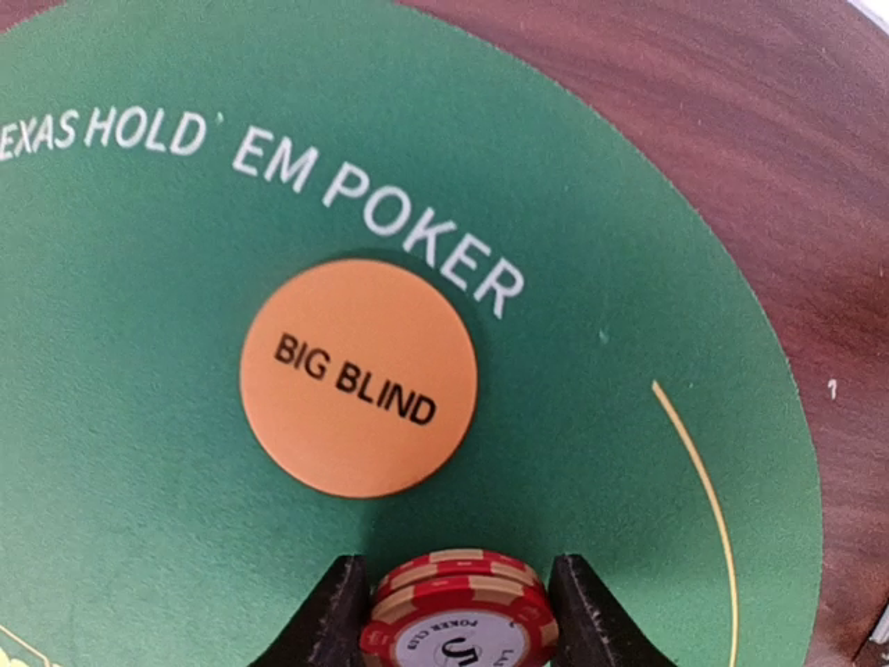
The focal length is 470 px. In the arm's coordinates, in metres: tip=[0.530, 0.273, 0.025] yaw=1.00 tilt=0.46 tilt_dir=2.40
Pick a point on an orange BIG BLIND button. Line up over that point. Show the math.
Orange BIG BLIND button: pixel (359, 368)
Where the gripper would land: (459, 582)
Gap right in the picture ≈ -0.019 m
Gap up in the picture ≈ 0.047 m
Picture right, in the arm's axes = (cos(yaw), sin(yaw)) = (cos(1.00), sin(1.00)) = (0.540, 0.841)
Picture up, in the arm's axes = (-sin(yaw), cos(yaw)) = (-0.841, 0.540)
Move = gap right * picture right + gap up * picture up = -0.019 * (0.540, 0.841) + 0.047 * (-0.841, 0.540) = (-0.050, 0.009) m
New position = tip + move = (0.530, 0.273) + (-0.050, 0.009) = (0.480, 0.282) m
Distance to move = sqrt((-0.050)^2 + 0.009^2) = 0.051 m
Already lined up (within 0.02 m)? 0.051 >= 0.02, so no
